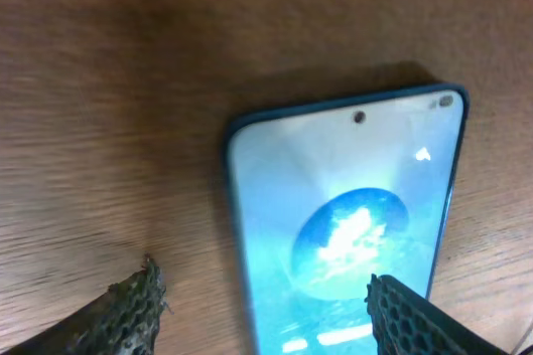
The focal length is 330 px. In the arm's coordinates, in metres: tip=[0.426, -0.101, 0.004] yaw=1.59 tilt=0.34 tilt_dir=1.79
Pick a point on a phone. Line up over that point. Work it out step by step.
Phone: pixel (342, 164)
Spot straight below the gripper: (260, 274)
Error right in the image ≈ 0.023 m
Error up in the image ≈ 0.036 m
Image right, in the arm's axes = (cos(yaw), sin(yaw)) = (cos(1.59), sin(1.59)) = (-0.019, 1.000)
Image up, in the arm's axes = (-sin(yaw), cos(yaw)) = (-1.000, -0.019)
Move = error right × image right + error up × image up = 0.023 × (-0.019, 1.000) + 0.036 × (-1.000, -0.019) = (-0.036, 0.022) m
Target = tip + move = (0.426, -0.101) + (-0.036, 0.022) = (0.390, -0.079) m
Distance to move = √((-0.036)² + 0.022²) = 0.042 m
Lined up already (within 0.02 m)? 0.042 ≥ 0.02, so no
